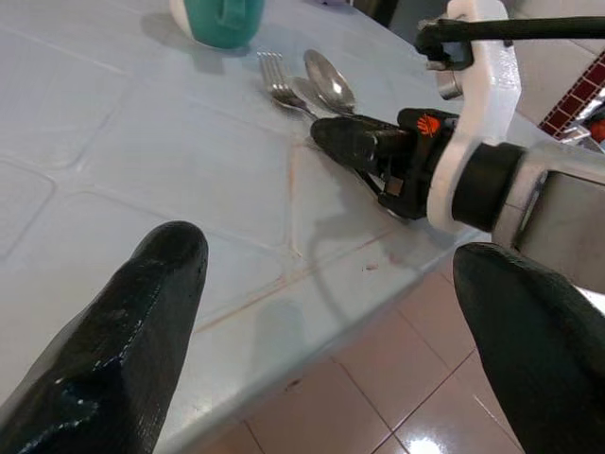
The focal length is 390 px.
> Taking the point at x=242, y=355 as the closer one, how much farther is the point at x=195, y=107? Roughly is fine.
11 centimetres
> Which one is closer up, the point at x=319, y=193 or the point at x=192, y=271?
The point at x=192, y=271
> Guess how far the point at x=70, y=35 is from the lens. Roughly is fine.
27 centimetres
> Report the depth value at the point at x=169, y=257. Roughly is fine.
8 centimetres
